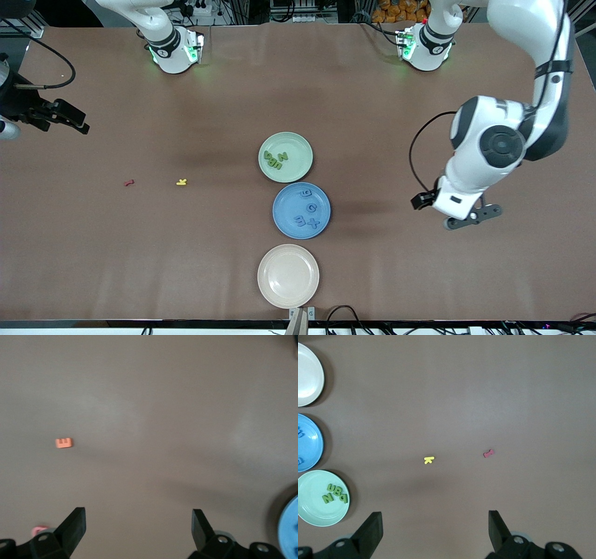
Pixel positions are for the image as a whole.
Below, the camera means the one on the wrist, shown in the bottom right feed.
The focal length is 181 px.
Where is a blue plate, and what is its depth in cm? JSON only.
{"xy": [309, 444], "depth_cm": 60.9}
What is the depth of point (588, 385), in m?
0.566
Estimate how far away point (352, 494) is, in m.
0.628
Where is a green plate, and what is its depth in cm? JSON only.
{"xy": [312, 515], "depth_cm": 62.7}
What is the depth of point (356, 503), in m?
0.630
